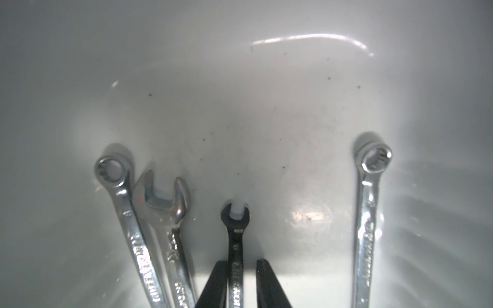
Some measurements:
From the wrist cam's viewpoint, getting the tool on the small black wrench at (236, 240) means going up.
